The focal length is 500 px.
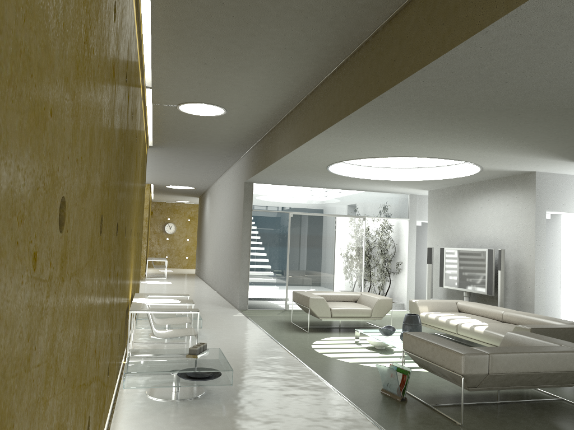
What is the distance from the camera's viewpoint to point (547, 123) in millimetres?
4915

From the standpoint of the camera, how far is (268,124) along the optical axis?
789cm

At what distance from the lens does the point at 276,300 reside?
10.7 meters

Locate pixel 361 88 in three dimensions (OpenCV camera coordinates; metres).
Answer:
(0.69, -1.19, 4.64)

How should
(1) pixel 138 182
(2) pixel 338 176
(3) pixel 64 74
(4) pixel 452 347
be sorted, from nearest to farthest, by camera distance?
1. (3) pixel 64 74
2. (4) pixel 452 347
3. (1) pixel 138 182
4. (2) pixel 338 176

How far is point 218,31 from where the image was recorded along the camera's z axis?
4490mm

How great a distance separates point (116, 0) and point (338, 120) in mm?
3146

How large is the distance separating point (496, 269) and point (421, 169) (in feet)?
7.22

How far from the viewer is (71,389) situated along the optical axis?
163 centimetres

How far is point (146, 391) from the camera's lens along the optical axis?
4.57 m

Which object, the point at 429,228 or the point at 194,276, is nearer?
the point at 429,228

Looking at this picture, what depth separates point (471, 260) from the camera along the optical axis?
8.85 m

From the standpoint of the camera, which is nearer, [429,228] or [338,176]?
[338,176]

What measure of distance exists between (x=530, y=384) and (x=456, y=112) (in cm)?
252

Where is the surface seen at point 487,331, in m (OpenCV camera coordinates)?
(2.55, 1.48, 6.32)

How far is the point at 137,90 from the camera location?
4834 millimetres

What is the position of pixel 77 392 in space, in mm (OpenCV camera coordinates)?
(-747, 634, 1770)

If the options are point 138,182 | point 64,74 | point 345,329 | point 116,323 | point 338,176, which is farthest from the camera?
point 338,176

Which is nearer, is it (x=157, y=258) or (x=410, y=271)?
(x=410, y=271)

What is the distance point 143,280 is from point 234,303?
6.91m

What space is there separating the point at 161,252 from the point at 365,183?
54.9ft

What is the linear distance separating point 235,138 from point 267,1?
5192 millimetres

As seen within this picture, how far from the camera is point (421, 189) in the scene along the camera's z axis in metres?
10.6
